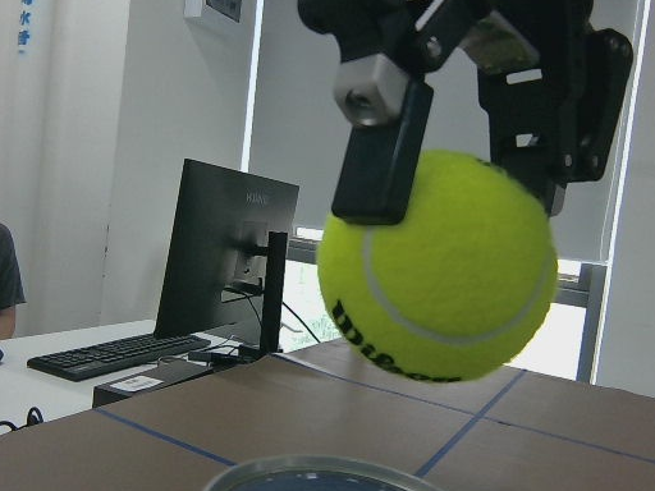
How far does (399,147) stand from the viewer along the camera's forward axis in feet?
0.515

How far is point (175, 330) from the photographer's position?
1.058 m

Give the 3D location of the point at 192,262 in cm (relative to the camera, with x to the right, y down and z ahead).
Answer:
(-24.3, 3.1, 106.7)

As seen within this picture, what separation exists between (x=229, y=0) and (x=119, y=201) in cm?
110.5

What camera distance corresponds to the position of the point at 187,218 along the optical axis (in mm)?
1030

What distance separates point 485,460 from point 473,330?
655 millimetres

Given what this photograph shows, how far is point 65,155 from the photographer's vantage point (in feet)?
7.818

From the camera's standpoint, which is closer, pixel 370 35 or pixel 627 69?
pixel 370 35

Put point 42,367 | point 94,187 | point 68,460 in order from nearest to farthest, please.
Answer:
point 68,460, point 42,367, point 94,187

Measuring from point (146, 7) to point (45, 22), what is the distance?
411mm

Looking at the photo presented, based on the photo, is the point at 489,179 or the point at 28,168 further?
the point at 28,168

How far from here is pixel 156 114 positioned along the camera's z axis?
2453 mm

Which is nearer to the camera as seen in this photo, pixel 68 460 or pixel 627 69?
pixel 627 69

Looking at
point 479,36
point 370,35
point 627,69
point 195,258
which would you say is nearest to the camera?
point 370,35

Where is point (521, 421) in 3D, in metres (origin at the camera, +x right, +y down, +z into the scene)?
(0.299, 0.272, 0.914)

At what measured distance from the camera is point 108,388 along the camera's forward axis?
3.072 ft

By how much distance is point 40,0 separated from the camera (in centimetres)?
234.0

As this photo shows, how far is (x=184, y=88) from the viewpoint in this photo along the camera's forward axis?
101.73 inches

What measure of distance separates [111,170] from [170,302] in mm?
1427

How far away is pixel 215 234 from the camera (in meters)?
1.127

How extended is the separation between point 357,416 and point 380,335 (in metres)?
0.717

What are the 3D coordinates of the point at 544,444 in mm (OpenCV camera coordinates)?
(302, 278, 825)

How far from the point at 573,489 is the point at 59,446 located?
1.912 ft
